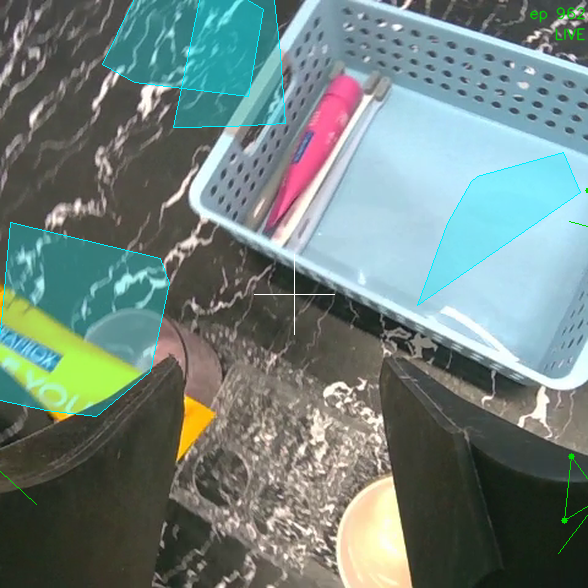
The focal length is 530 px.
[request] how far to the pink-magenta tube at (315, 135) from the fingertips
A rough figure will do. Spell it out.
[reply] thirty-three centimetres
